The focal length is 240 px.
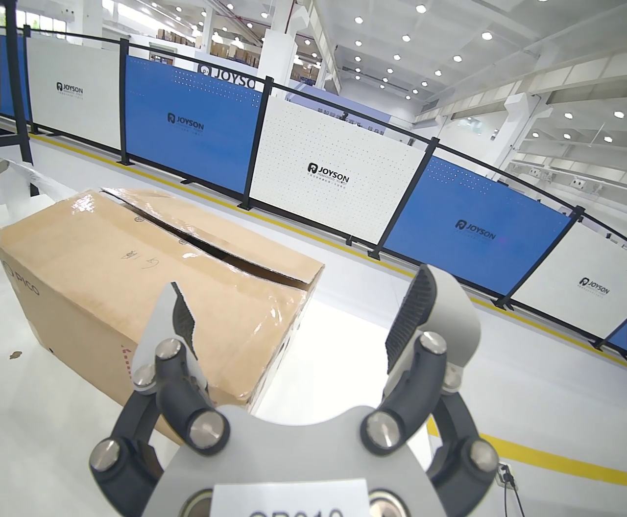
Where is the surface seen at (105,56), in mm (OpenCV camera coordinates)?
(-1920, -2017, 2036)

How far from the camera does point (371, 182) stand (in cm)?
218.4

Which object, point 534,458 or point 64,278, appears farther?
point 534,458

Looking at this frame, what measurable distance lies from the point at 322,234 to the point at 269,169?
2.761 feet

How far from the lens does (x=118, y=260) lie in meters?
0.24

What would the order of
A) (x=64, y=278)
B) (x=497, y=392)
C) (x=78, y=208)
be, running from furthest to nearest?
(x=497, y=392) → (x=78, y=208) → (x=64, y=278)

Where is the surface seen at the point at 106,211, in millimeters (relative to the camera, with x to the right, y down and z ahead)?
(-242, -64, 279)

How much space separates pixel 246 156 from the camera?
2.26 metres

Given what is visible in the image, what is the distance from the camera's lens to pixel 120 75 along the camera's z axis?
6.829 ft

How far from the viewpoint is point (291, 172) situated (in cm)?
226.9

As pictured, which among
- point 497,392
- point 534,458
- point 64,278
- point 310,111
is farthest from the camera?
point 310,111

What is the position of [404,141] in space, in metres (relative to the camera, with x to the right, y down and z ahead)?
(0.871, -1.080, 2.027)

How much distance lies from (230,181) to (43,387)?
7.910 ft

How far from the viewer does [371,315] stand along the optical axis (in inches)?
64.01

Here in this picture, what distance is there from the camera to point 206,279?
24.6 centimetres

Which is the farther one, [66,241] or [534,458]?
[534,458]

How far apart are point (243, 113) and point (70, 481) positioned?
2.46 meters

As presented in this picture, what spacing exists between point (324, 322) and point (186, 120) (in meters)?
2.54

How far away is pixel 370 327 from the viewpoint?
524mm

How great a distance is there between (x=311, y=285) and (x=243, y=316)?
100mm

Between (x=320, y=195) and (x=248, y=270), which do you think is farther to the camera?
(x=320, y=195)

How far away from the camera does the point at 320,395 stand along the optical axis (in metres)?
0.37

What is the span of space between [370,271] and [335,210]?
717mm
